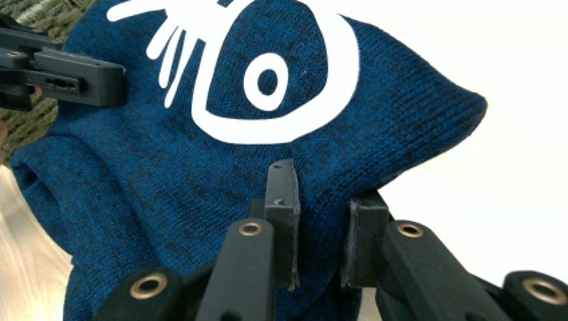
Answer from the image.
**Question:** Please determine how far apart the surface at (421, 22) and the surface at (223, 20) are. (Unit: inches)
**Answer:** Roughly 8.3 in in a straight line.

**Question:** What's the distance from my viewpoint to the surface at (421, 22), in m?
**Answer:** Roughly 0.261 m.

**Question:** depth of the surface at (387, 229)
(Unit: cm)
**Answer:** Roughly 6.9 cm.

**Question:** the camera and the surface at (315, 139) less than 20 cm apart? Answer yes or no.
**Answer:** Yes.

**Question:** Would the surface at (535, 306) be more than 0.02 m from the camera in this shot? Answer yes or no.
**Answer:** Yes.

